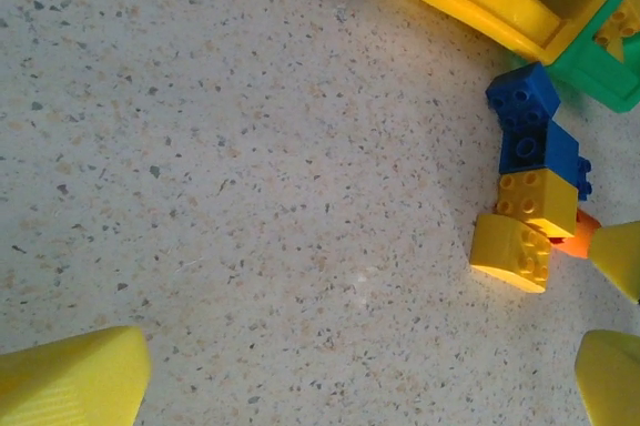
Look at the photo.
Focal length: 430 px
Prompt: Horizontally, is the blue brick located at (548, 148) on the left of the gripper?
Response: no

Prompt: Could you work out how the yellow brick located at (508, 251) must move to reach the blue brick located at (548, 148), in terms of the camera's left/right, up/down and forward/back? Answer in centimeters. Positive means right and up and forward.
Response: (2.8, 6.0, 1.2)

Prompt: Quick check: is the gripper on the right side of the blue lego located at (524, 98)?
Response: no

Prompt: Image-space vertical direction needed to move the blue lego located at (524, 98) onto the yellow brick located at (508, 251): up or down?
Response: down

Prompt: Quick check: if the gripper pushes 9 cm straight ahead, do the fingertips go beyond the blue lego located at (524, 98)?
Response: no

